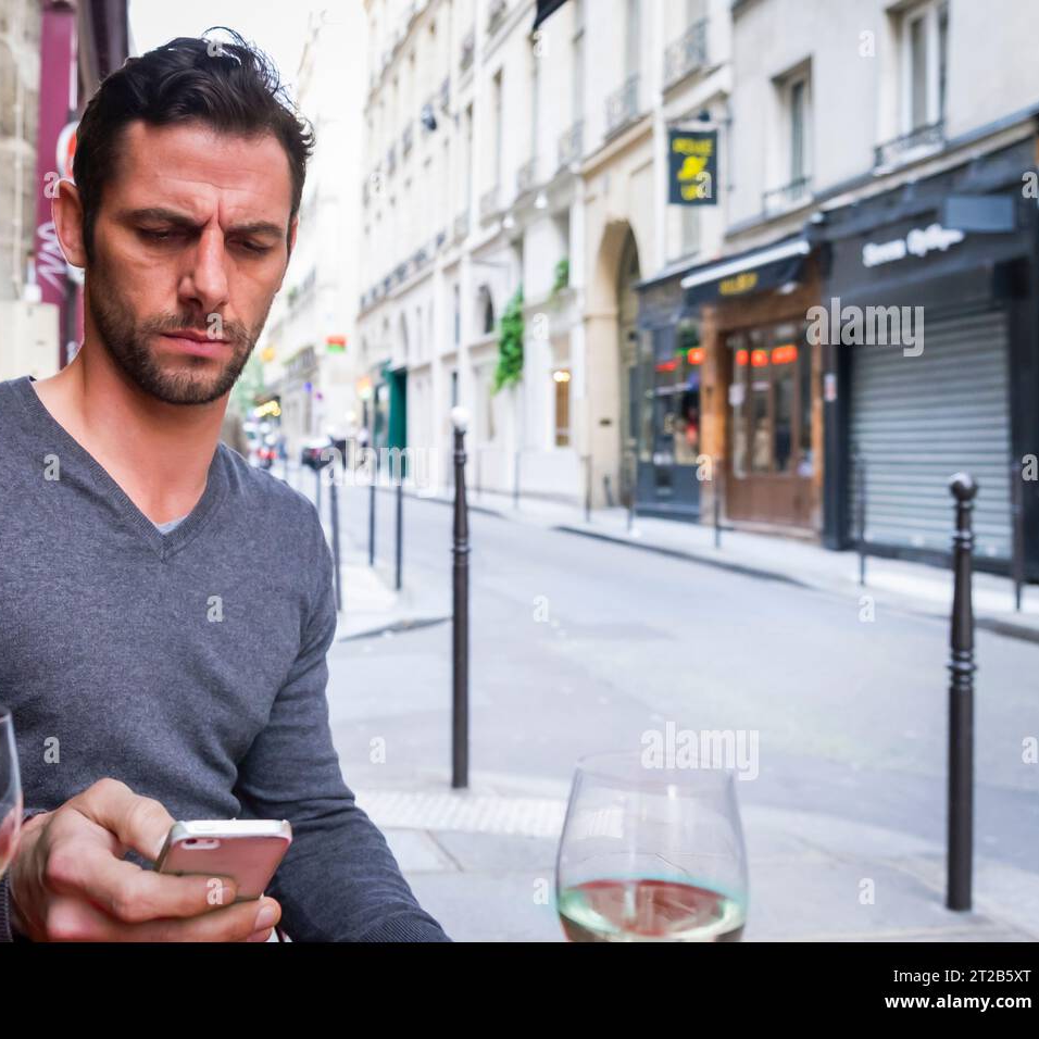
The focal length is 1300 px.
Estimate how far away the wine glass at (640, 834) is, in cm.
84.2
